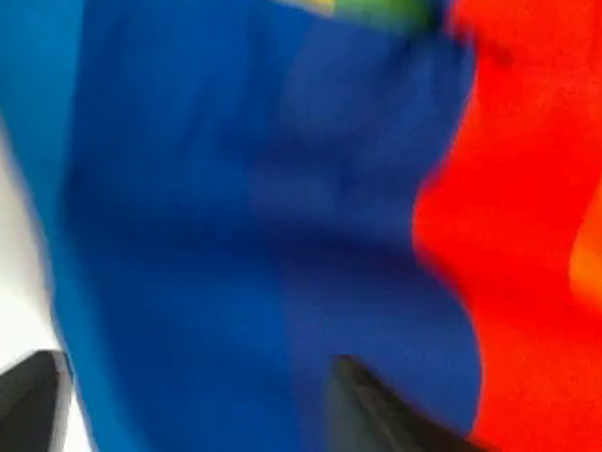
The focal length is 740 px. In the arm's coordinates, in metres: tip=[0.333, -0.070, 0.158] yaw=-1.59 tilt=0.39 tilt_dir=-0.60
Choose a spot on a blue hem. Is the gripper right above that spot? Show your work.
Blue hem: pixel (195, 336)
Spot straight below the gripper: (123, 136)
Gap right in the picture ≈ 0.022 m
Gap up in the picture ≈ -0.079 m
Picture right, in the arm's axes = (cos(yaw), sin(yaw)) = (cos(-1.59), sin(-1.59)) = (-0.019, -1.000)
Picture up, in the arm's axes = (-sin(yaw), cos(yaw)) = (1.000, -0.019)
Move = gap right × picture right + gap up × picture up = 0.022 × (-0.019, -1.000) + (-0.079) × (1.000, -0.019) = (-0.079, -0.020) m
New position = tip + move = (0.333, -0.070) + (-0.079, -0.020) = (0.254, -0.090) m
Length of the move = √((-0.079)² + (-0.020)²) = 0.081 m
Lined up (within 0.02 m)? 0.081 ≥ 0.02, so no
